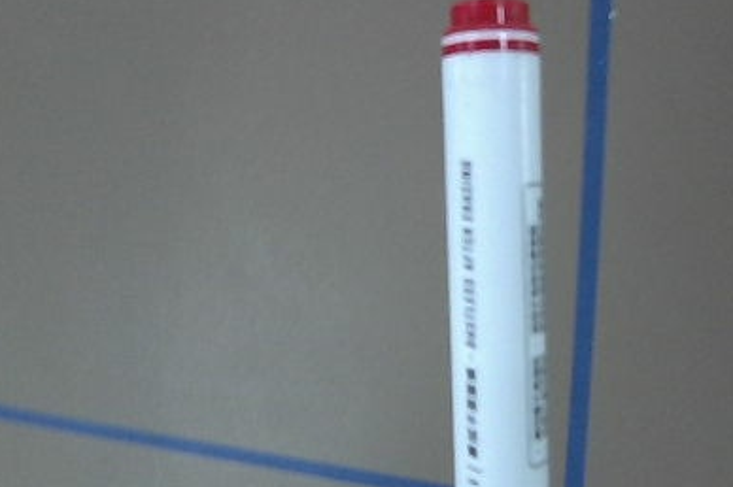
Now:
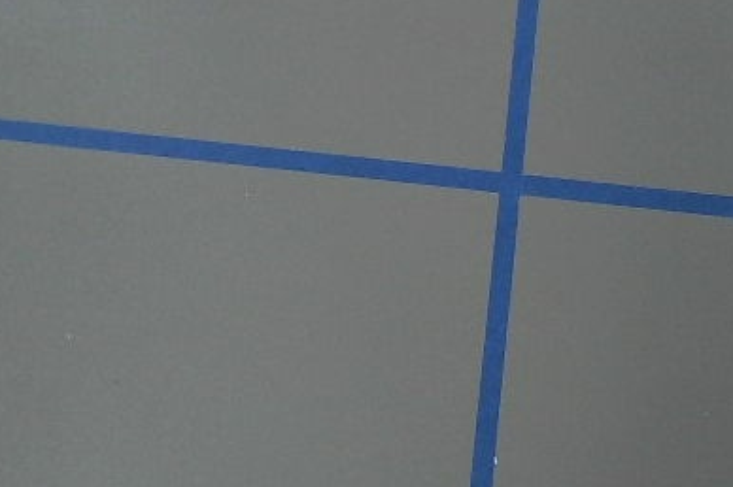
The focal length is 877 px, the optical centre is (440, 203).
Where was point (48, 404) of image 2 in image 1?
[201, 13]
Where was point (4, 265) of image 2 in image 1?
out of view
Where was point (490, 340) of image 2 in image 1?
out of view
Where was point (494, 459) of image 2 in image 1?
[601, 27]
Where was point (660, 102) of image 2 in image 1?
out of view
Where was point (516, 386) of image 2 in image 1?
out of view
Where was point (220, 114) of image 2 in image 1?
out of view
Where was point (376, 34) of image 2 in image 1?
out of view
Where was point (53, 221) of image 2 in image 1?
out of view
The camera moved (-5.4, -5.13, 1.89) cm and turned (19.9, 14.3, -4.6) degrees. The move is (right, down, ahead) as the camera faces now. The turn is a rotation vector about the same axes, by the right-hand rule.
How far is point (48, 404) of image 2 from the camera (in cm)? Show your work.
Same point in image 1: (201, 13)
Lens distortion: small
Corrected for the turn = (201, 13) rotated by (-19.9, -14.3, 4.6) degrees = (-46, 289)
Parallax in y = 289 − 404 = -115 px
Pixels from centre = 289 − 203 = 86 px
Depth = (focal length × move down − pixels from centre × move ahead) / parallax = (877 × (-5.13) − 86 × 1.89) / (-115) = (-4499.01 − 162.54) / (-115) = -4661.55 / (-115) = 40.5 cm
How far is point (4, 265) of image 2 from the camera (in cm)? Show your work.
Same point in image 1: out of view, so can't triangulate
Estimated depth ≈ 41.2 cm
